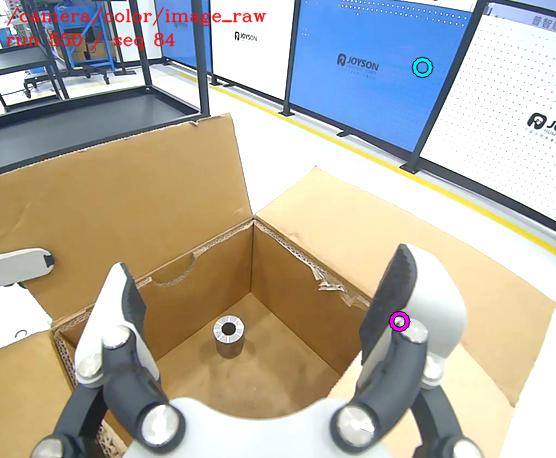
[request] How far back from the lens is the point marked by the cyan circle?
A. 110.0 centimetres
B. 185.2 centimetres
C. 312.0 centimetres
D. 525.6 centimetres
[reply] B.
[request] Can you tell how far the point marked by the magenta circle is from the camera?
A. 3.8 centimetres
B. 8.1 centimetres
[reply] B.
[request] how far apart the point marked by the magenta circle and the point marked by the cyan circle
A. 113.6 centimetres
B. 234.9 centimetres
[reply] B.
